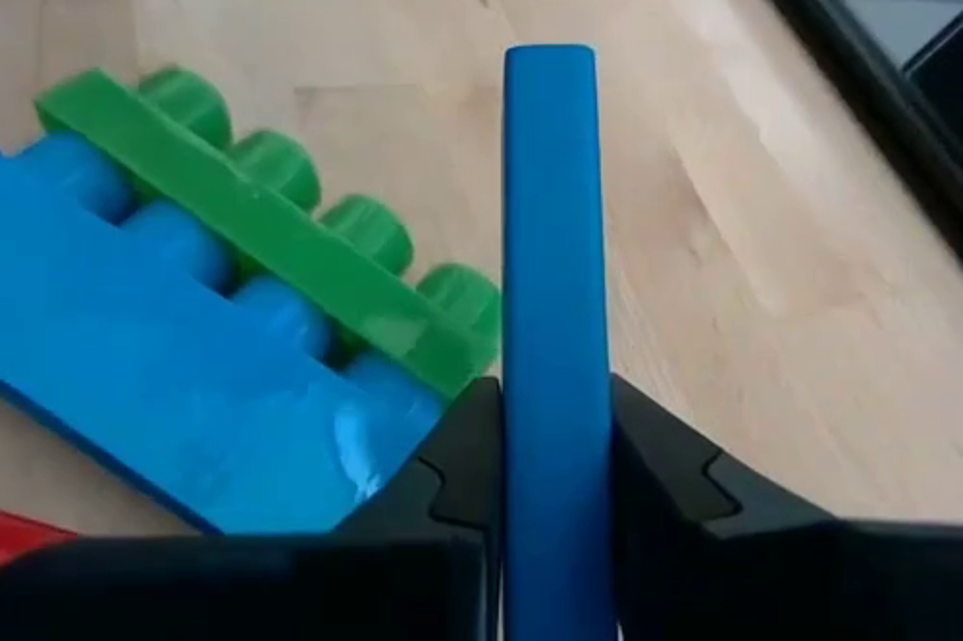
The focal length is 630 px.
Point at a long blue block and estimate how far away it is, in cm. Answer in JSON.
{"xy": [557, 362], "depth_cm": 8.6}
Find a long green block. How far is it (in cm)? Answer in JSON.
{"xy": [158, 124], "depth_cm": 15.0}
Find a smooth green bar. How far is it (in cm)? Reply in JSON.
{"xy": [89, 104], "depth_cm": 14.8}
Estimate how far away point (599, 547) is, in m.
0.080
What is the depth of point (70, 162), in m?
0.140
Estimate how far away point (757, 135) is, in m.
0.267
